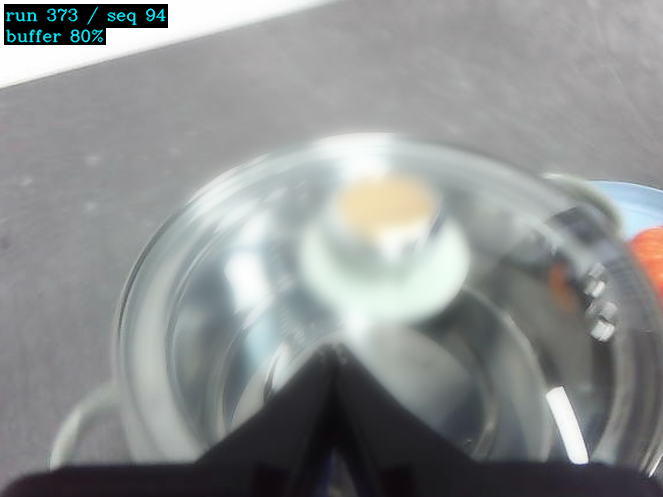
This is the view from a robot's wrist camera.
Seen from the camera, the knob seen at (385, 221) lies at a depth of 0.199 metres.
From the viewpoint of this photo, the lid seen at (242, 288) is 0.308 metres away.
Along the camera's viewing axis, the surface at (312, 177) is 0.319 metres out.
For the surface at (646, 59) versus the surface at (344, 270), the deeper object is the surface at (646, 59).
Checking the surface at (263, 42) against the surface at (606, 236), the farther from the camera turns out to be the surface at (263, 42).
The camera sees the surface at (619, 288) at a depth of 0.238 metres.
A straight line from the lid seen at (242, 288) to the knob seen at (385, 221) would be 0.134 metres long.
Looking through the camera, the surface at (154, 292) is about 0.258 metres away.
